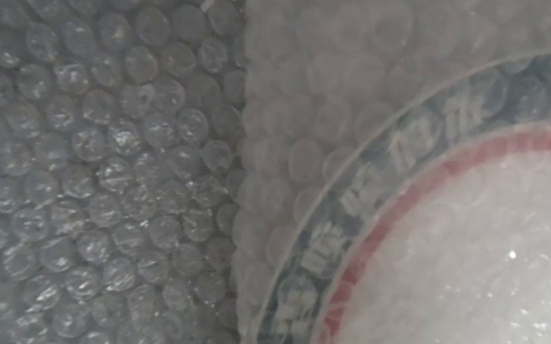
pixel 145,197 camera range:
0.119 m.
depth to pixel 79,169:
0.116 m.
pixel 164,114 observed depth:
0.119 m.
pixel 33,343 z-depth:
0.119 m.
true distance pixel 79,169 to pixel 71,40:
0.031 m.
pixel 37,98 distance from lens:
0.116 m.
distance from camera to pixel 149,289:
0.121 m.
